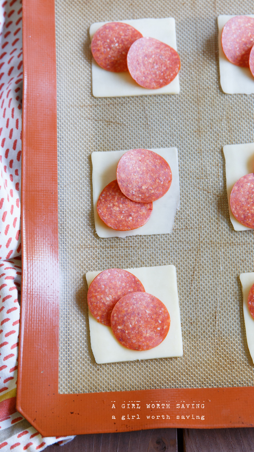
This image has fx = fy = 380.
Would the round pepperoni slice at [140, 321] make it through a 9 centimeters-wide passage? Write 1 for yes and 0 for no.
1
